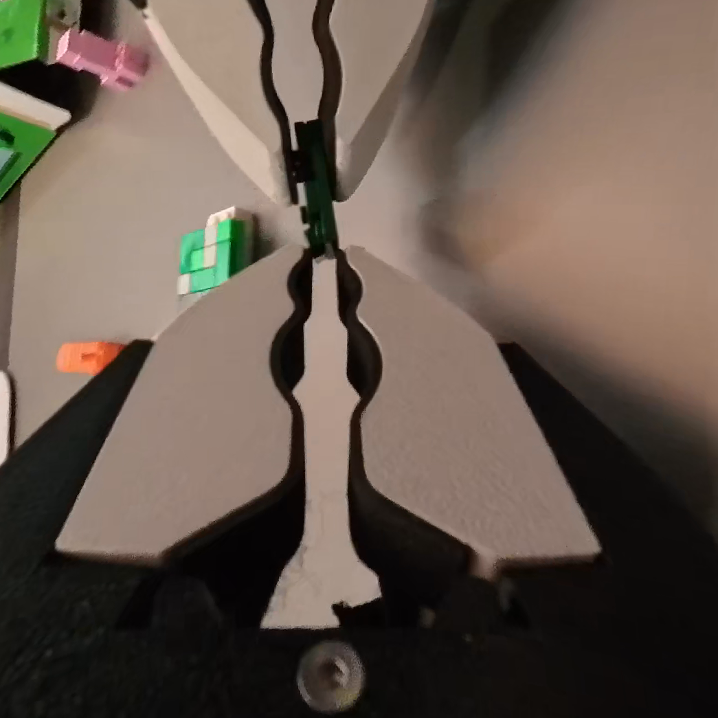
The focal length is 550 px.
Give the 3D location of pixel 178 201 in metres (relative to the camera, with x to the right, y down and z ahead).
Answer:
(-0.084, -0.075, 0.244)

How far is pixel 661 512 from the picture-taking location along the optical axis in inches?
2.90

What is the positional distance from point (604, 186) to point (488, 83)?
0.046 metres

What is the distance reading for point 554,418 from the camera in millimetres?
85

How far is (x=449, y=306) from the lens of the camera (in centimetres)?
10.6

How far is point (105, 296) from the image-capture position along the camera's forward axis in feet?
0.925

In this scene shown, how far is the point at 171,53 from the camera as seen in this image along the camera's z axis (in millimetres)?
112

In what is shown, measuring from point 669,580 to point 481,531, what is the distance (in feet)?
0.066

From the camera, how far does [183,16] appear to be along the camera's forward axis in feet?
0.351

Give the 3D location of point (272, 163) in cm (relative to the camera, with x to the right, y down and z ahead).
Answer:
(-2.1, -4.8, 12.7)

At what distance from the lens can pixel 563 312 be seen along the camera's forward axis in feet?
0.422

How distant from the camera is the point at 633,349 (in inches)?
4.68

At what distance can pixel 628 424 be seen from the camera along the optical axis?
11.9 centimetres

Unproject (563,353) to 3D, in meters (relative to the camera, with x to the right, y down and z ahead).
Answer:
(0.045, -0.003, 0.128)
